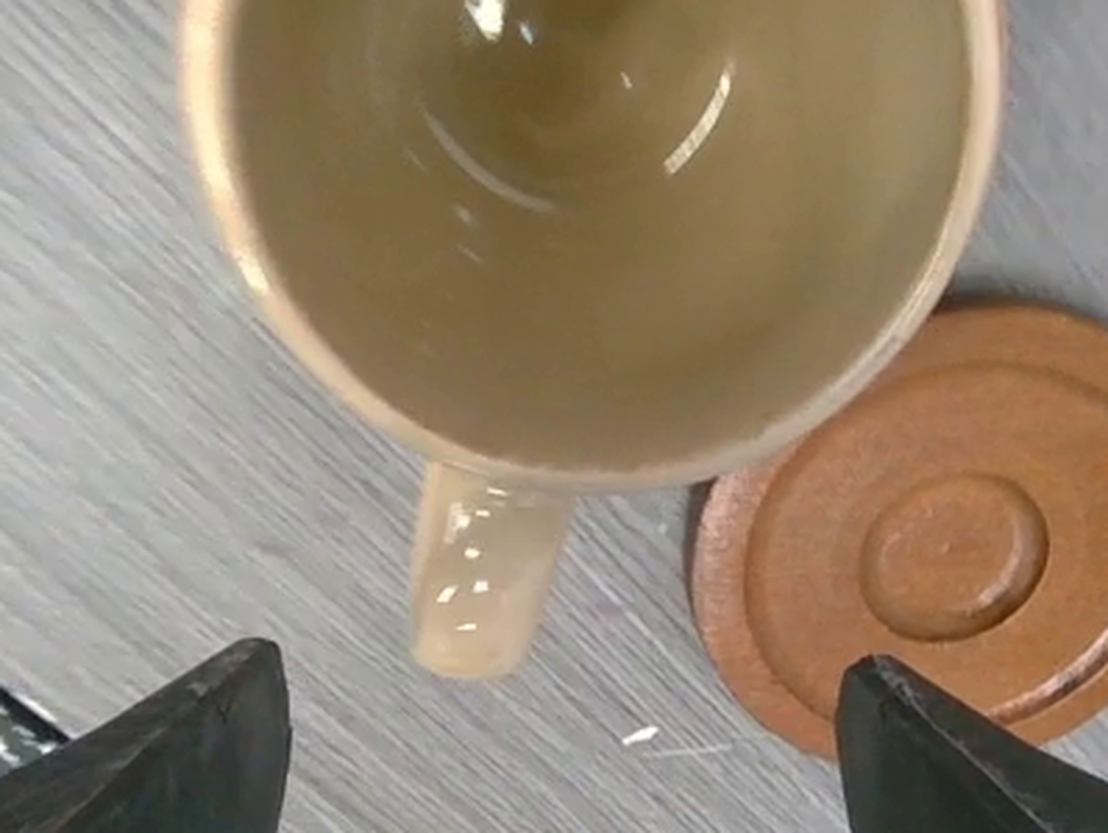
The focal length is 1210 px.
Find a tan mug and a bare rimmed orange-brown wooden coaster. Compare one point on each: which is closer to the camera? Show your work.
Tan mug: at (594, 68), depth ≈ 20.6 cm
Bare rimmed orange-brown wooden coaster: at (970, 536), depth ≈ 25.3 cm
Compare the depths: 20.6 < 25.3
Closer: tan mug
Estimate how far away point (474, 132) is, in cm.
20.9
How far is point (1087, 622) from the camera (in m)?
0.260
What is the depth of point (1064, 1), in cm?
21.1
